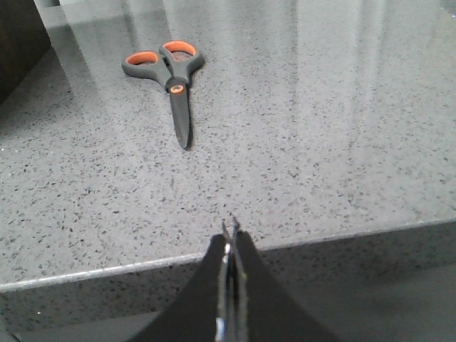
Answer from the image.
Q: how far forward along the approach axis is the scissors near <172, 71> relative to the finger tips
A: 0.236 metres
Q: Operator question: how far should I jog the arm left/right and up/down to center on the scissors near <172, 71>?
A: 0.052 metres left, 0.037 metres up
